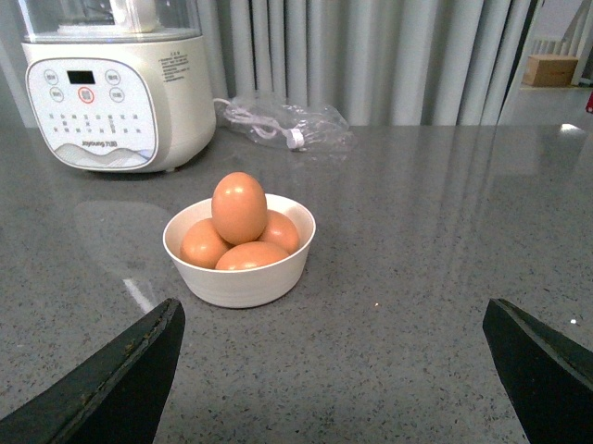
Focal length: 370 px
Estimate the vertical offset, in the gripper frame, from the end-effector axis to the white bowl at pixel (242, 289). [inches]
Down 3.7 in
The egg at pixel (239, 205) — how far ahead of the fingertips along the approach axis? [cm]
16.4 cm
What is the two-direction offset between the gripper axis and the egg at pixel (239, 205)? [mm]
Left 51 mm, then down 52 mm
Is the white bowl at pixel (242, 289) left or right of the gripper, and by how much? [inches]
Left 1.8 in
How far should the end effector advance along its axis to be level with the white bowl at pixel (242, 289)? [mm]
122 mm
